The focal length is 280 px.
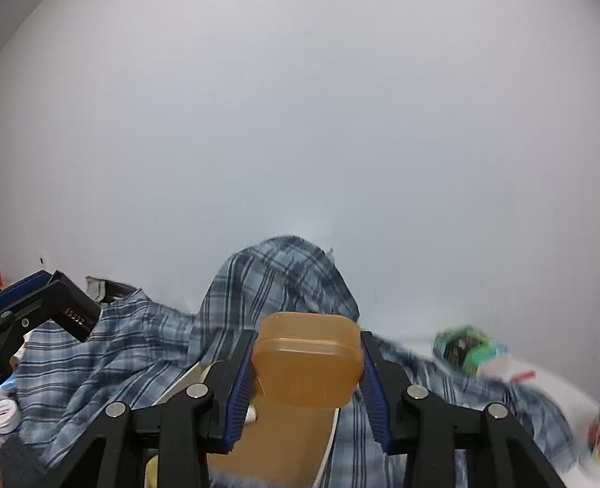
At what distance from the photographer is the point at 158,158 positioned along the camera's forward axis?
58.1cm

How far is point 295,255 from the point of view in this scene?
0.434 m

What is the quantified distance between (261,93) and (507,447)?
61.1 cm

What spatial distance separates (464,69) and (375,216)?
38.5 cm

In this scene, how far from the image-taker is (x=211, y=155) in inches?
22.02

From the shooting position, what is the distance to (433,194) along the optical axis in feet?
1.640

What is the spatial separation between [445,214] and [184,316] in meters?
0.573

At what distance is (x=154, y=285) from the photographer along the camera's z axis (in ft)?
2.115

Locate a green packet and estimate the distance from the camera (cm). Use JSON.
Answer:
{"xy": [467, 343], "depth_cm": 42.0}

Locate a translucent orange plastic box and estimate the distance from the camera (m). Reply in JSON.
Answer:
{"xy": [307, 360], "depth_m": 0.094}

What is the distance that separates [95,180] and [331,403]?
0.821m

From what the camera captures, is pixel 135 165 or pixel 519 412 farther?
pixel 135 165

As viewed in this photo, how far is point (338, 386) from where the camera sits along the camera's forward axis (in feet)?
0.331

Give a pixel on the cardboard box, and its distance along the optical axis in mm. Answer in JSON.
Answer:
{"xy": [277, 445], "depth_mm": 295}

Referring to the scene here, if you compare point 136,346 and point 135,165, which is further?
point 135,165

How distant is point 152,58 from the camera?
53.2cm

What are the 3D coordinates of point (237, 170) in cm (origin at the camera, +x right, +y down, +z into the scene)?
(-12.9, -15.2, 55.7)

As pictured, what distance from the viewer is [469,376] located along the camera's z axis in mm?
366

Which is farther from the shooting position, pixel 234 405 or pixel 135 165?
pixel 135 165

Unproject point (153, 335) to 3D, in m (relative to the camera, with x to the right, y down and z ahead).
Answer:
(-0.284, 0.172, 0.469)
